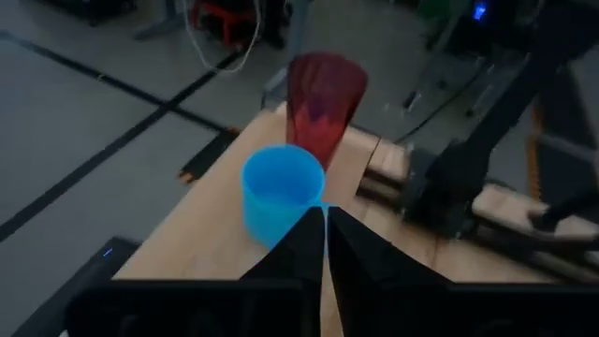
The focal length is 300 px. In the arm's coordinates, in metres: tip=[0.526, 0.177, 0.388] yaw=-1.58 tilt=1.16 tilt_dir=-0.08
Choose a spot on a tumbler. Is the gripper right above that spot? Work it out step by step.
Tumbler: at (322, 101)
Where the gripper would land: below the image
Offset right in the image ~ 0.024 m
Offset up in the image ~ 0.219 m
Image right, in the arm's axes = (cos(yaw), sin(yaw)) = (cos(-1.58), sin(-1.58)) = (-0.009, -1.000)
Image up, in the arm's axes = (-sin(yaw), cos(yaw)) = (1.000, -0.009)
Move = offset right * image right + offset up * image up = 0.024 * (-0.009, -1.000) + 0.219 * (1.000, -0.009) = (0.219, -0.026) m
Target = tip + move = (0.526, 0.177) + (0.219, -0.026) = (0.745, 0.151) m
Length of the move = sqrt(0.219**2 + (-0.026)**2) = 0.221 m
Lined up (within 0.02 m)? 0.221 >= 0.02, so no
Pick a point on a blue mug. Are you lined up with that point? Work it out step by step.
Blue mug: at (279, 191)
Where the gripper would land: below the image
Offset right in the image ~ -0.010 m
Offset up in the image ~ 0.186 m
Image right, in the arm's axes = (cos(yaw), sin(yaw)) = (cos(-1.58), sin(-1.58)) = (-0.009, -1.000)
Image up, in the arm's axes = (-sin(yaw), cos(yaw)) = (1.000, -0.009)
Move = offset right * image right + offset up * image up = -0.010 * (-0.009, -1.000) + 0.186 * (1.000, -0.009) = (0.186, 0.008) m
Target = tip + move = (0.526, 0.177) + (0.186, 0.008) = (0.712, 0.185) m
Length of the move = sqrt(0.186**2 + 0.008**2) = 0.186 m
Lined up (within 0.02 m)? 0.186 >= 0.02, so no
